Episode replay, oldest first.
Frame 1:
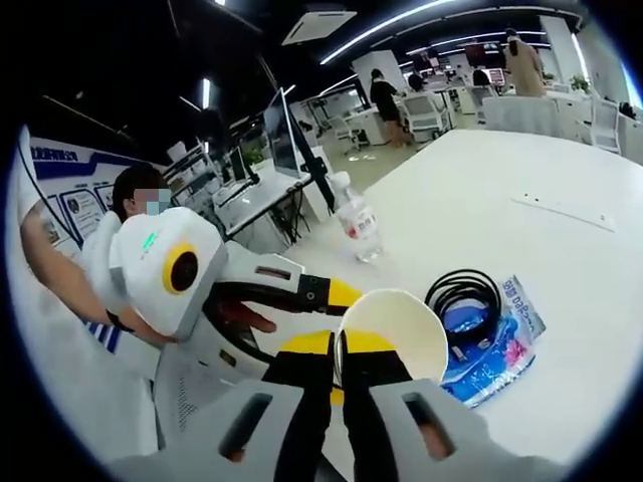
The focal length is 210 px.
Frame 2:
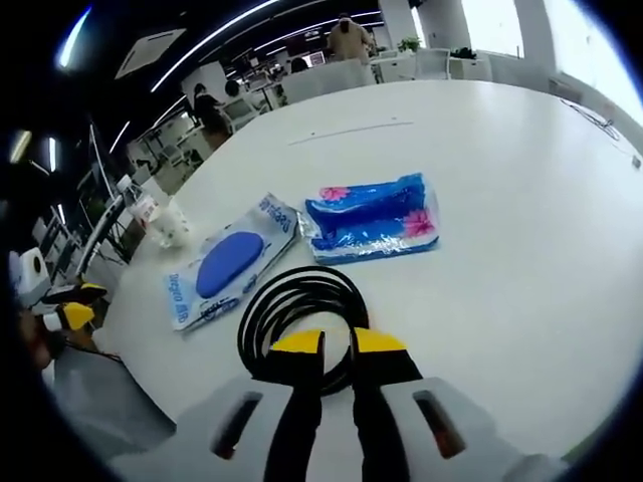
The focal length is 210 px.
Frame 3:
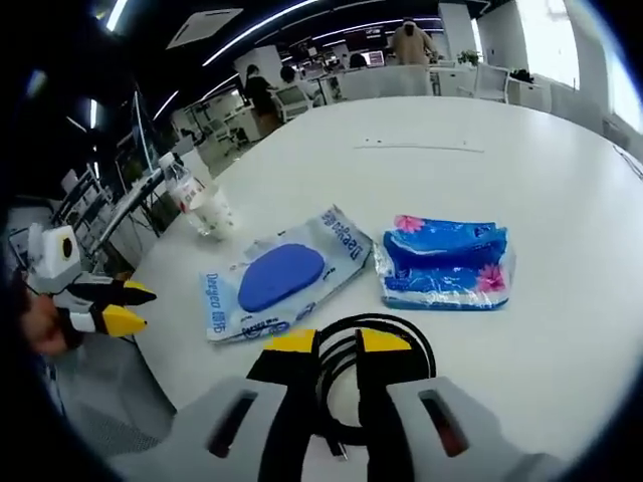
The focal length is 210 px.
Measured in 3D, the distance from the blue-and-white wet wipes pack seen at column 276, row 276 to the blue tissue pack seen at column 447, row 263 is 0.18 meters.
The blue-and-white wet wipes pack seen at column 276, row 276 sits 0.23 meters from the camera.
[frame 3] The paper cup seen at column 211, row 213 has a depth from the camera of 0.29 meters.
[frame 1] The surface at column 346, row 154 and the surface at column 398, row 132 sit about 1.43 meters from each other.
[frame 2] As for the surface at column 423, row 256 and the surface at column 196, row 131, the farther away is the surface at column 196, row 131.
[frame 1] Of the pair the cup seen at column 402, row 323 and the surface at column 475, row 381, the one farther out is the surface at column 475, row 381.
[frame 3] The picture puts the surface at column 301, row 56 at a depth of 2.64 meters.
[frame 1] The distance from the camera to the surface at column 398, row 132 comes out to 3.35 meters.
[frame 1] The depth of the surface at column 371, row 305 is 0.12 meters.
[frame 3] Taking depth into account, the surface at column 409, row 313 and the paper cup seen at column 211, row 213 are 0.30 meters apart.
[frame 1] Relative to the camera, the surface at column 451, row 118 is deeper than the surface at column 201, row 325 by 2.87 meters.
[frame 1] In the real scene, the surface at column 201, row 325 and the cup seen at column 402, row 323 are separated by 0.13 meters, point to point.
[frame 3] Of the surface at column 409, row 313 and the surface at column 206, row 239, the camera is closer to the surface at column 409, row 313.
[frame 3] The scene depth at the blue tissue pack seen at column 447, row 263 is 0.18 meters.
